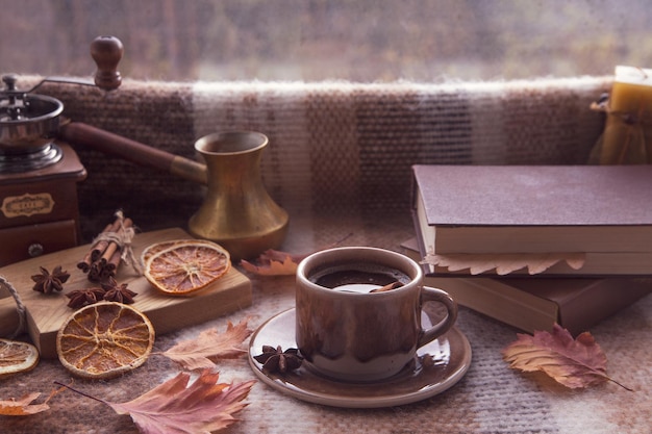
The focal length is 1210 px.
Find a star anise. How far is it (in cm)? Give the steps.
Location: (279, 359)
Opposite edges: (254, 358), (302, 360)
Apparent span = sqrt((302 - 254)^2 + (360 - 358)^2) = 48 px
Real span ≈ 3.0 cm
Depth = focal length * real span / apparent span = 1210 * 3.0 / 48 = 75.6 cm
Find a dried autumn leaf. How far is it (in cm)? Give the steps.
Location: (504, 261)
Opposite edges: (425, 261), (583, 261)
Apparent span = 583 - 425 = 158 px
Real span ≈ 10.7 cm
Depth = focal length * real span / apparent span = 1210 * 10.7 / 158 = 81.9 cm
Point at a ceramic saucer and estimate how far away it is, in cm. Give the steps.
Location: (380, 393)
Opposite edges: (251, 366), (464, 375)
Apparent span = sqrt((464 - 251)^2 + (375 - 366)^2) = 213 px
Real span ≈ 13.2 cm
Depth = focal length * real span / apparent span = 1210 * 13.2 / 213 = 75.0 cm
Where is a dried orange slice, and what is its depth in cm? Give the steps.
Location: (104, 340)
Opposite edges: (56, 350), (153, 330)
Apparent span = sqrt((153 - 56)^2 + (350 - 330)^2) = 99 px
Real span ≈ 6.5 cm
Depth = focal length * real span / apparent span = 1210 * 6.5 / 99 = 79.4 cm
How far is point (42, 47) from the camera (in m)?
1.089
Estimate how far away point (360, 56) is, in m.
1.090
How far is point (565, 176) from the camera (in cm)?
91.1
